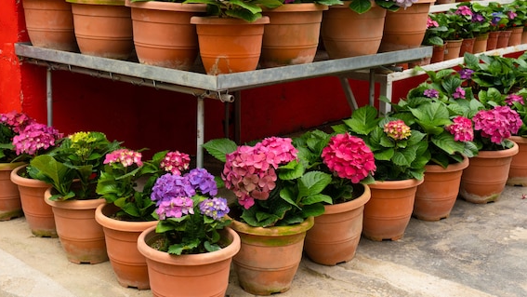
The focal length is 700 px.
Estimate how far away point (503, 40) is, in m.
6.348
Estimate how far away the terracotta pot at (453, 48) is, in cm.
570.3
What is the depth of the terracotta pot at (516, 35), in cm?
650.0
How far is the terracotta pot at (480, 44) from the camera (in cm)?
605.5
